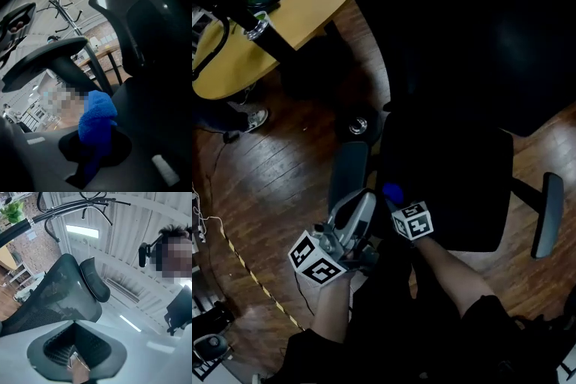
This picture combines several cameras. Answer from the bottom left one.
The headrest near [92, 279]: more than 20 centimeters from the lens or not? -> yes
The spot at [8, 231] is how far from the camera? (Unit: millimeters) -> 144 millimeters
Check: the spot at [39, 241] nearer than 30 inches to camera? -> no
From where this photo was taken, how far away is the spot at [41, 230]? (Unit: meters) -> 1.895 meters
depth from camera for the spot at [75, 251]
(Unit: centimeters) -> 313.4 centimeters
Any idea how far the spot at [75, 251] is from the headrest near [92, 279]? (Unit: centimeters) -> 313.3 centimeters
